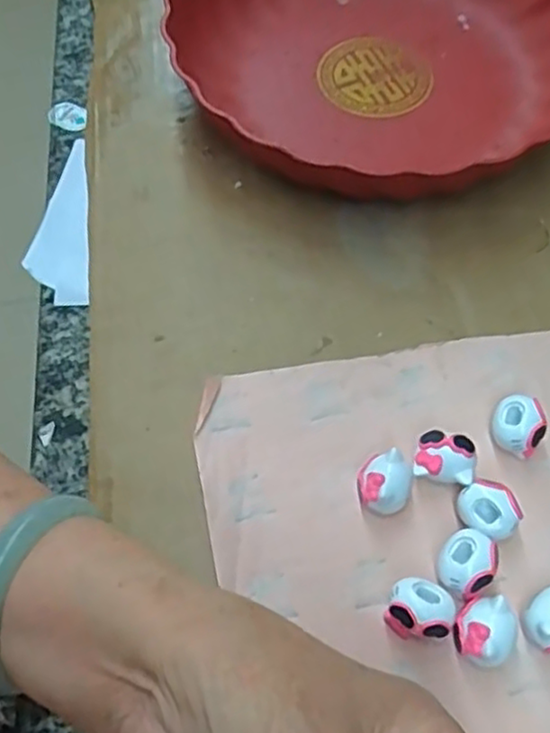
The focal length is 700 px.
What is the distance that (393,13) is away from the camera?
0.466 m

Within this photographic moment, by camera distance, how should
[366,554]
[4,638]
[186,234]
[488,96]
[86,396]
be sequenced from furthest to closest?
[488,96] → [186,234] → [86,396] → [366,554] → [4,638]

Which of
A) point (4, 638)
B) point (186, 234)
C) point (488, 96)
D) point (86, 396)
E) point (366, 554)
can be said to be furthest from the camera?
point (488, 96)

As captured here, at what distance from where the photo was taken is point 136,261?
37.1cm

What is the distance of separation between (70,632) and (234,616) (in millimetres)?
53

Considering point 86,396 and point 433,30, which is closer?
point 86,396

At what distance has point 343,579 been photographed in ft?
0.943

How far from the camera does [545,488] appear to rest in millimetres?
305

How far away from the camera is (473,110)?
16.22 inches

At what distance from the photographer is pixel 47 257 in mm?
372

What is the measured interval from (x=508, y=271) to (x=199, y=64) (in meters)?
0.214

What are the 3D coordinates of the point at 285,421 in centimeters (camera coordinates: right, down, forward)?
(0.5, 2.6, 32.2)

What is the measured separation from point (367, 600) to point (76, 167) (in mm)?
287

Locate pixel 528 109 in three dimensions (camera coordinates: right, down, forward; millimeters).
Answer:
(149, -151, 408)

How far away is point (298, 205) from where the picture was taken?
38.8 cm

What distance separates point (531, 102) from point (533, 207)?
0.076 metres

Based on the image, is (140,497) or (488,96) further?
(488,96)

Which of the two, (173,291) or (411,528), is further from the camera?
(173,291)

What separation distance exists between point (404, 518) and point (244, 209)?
0.628ft

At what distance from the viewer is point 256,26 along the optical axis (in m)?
0.443

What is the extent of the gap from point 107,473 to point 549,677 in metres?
0.200

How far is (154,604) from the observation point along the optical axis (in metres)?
0.204

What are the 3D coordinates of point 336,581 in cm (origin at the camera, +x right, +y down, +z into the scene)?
(2.5, 8.9, 28.7)
